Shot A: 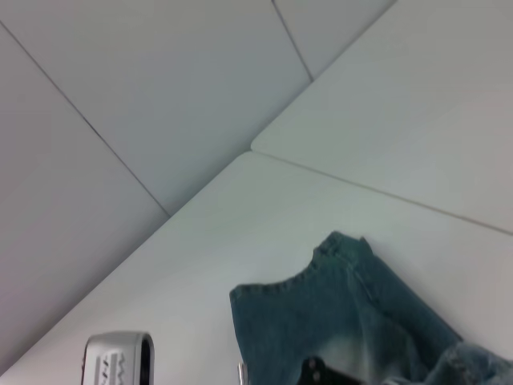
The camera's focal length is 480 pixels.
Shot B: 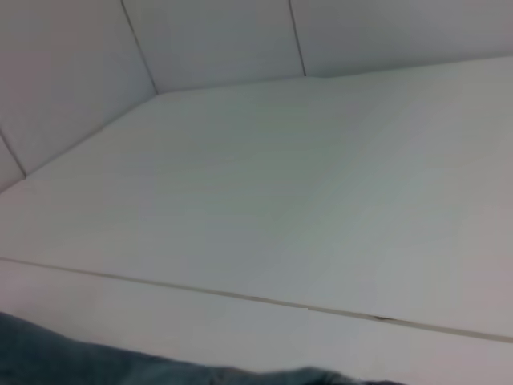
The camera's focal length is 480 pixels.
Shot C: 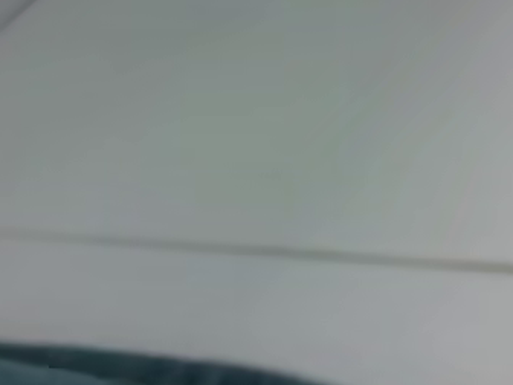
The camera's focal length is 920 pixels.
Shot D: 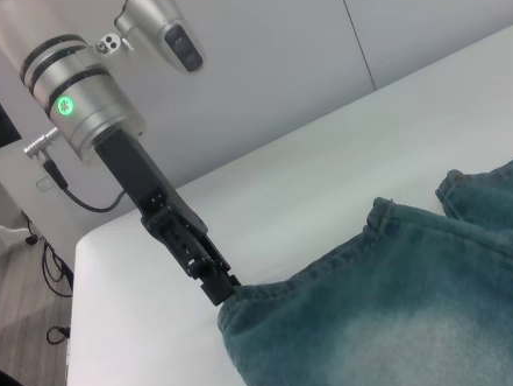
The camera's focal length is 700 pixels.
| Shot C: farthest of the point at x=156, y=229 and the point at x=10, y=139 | The point at x=10, y=139 |
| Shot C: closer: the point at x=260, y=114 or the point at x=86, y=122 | The point at x=260, y=114 |
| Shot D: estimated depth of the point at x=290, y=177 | 72 centimetres |
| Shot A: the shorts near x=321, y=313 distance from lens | 54 centimetres |
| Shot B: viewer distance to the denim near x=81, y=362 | 38 centimetres |
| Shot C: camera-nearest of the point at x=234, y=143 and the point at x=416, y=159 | The point at x=416, y=159 |
